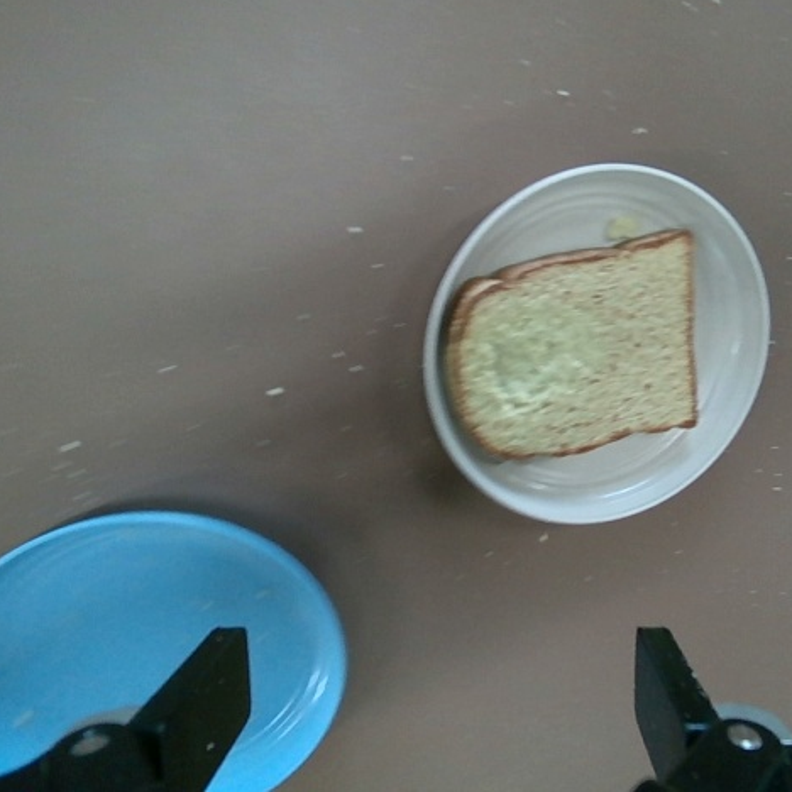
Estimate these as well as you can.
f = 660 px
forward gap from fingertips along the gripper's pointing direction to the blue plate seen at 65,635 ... 0.169 meters.
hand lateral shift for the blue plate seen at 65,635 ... Left 0.210 meters.
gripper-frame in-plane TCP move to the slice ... Right 0.055 meters, then up 0.064 meters.
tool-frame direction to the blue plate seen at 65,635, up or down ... Down.
